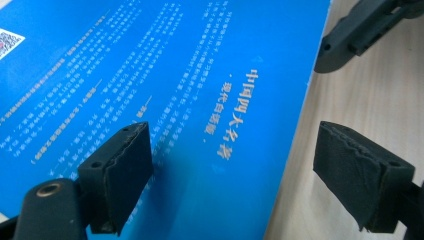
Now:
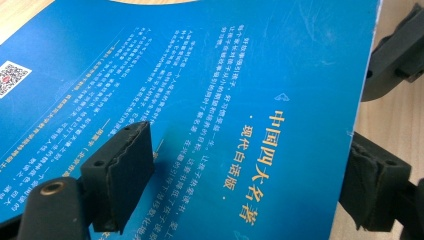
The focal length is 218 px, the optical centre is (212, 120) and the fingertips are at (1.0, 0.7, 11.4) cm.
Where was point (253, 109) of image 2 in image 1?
[232, 69]
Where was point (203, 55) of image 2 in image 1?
[190, 25]
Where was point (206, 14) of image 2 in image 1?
out of view
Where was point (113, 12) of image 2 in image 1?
out of view
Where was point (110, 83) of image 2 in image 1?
[102, 48]
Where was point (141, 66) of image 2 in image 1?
[131, 33]
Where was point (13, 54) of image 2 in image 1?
[6, 22]
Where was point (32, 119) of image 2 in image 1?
[28, 80]
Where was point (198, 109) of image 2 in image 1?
[184, 71]
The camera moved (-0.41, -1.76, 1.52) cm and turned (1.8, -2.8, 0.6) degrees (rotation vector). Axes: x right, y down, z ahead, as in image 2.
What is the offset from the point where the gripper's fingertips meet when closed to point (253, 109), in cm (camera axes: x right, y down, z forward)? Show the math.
Same point in image 1: (232, 69)
Lens distortion: small
With the camera's turn undone = (232, 69) rotated by (-1.8, 2.8, -0.6) degrees = (242, 76)
Disparity in y = 76 - 109 = -33 px
Pixels from centre = 76 - 120 = -44 px
Depth = (focal length * move down - pixels from centre * move ahead) / disparity = (218 * (-1.76) - (-44) * 1.52) / (-33) = (-383.68 - (-66.88)) / (-33) = -316.8 / (-33) = 9.6 cm
Right of the camera = (x - centre x) * depth / focal length = (253 - 212) * 9.6 / 218 = 1.8 cm
Down from the camera = (y - centre y) * depth / focal length = (109 - 120) * 9.6 / 218 = -0.5 cm
From the fingertips = (right, down, depth) - fingertips = (1.8, -0.5, 9.6) - (1.0, 0.7, 11.4) = (0.8, -1.2, -1.8) cm
Would closing now pinch that exact spot? maybe
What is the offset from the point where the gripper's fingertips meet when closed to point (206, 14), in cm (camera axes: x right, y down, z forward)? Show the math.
Same point in image 1: out of view, so can't triangulate
Depth by eye ≈ 15.5 cm
Right of the camera = (x - centre x) * depth / focal length = (206 - 212) * 15.5 / 218 = -0.4 cm
Down from the camera = (y - centre y) * depth / focal length = (14 - 120) * 15.5 / 218 = -7.5 cm
From the fingertips = (right, down, depth) - fingertips = (-0.4, -7.5, 15.5) - (1.0, 0.7, 11.4) = (-1.4, -8.2, 4.1) cm
Would closing now pinch that exact spot? no
